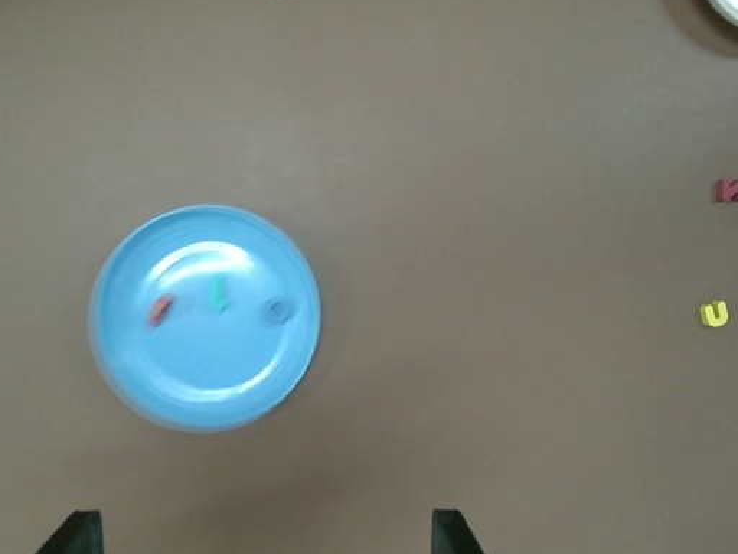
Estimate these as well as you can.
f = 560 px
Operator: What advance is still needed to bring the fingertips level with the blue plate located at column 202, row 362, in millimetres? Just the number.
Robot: 352
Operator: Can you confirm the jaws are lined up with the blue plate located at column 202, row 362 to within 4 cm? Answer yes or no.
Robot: No.
